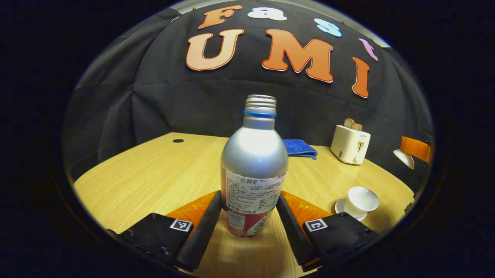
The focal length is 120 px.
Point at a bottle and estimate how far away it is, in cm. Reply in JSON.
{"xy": [254, 166], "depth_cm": 8.8}
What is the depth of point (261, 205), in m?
0.10
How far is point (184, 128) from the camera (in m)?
0.61
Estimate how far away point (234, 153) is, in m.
0.09
